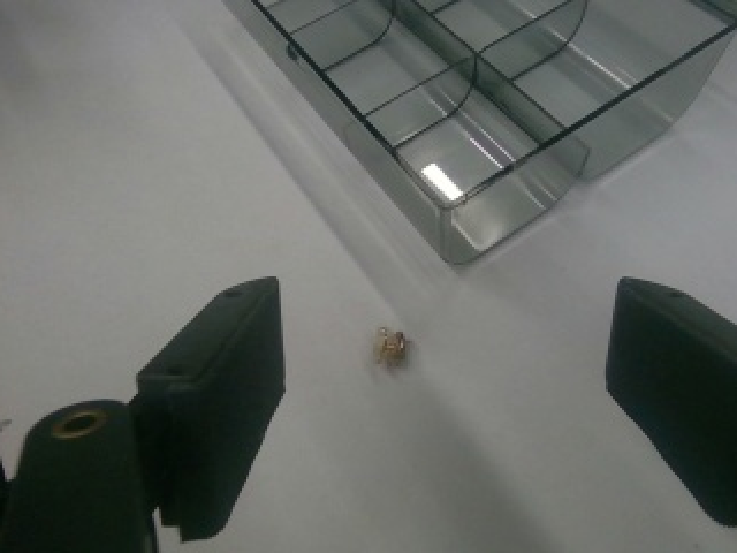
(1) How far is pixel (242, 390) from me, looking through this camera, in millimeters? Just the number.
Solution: 77
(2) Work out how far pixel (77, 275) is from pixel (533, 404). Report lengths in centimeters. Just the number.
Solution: 17.6
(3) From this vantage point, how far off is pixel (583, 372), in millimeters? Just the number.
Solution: 159
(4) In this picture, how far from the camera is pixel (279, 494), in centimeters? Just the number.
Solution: 15.4
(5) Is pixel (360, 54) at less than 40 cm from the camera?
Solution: yes
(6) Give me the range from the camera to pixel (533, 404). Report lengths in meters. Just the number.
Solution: 0.156
